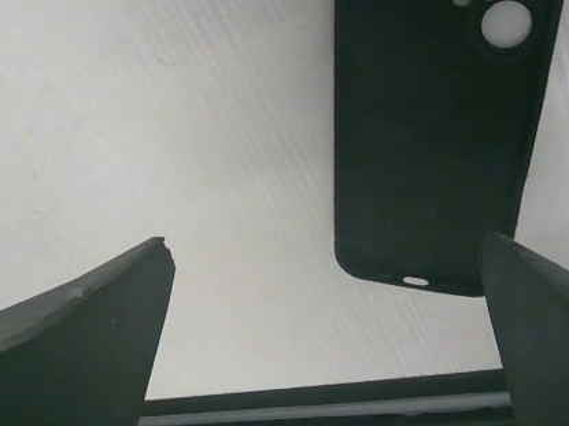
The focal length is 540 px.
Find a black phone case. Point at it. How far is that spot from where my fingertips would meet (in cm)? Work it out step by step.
Where the fingertips would meet: at (325, 246), depth ≈ 14.9 cm
Black phone case: at (436, 107), depth ≈ 20.2 cm
Forward = object depth - fingertip depth = 20.2 - 14.9 = 5.3 cm
Right of the fingertips ≈ 4.1 cm
Down from the fingertips ≈ -4.6 cm
Straight-line distance = √(forward² + right² + down²) = √(5.3² + 4.1² + (-4.6)²) = 8.1 cm
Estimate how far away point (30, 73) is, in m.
0.244
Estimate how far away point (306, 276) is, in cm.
26.8
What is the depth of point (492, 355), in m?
0.266
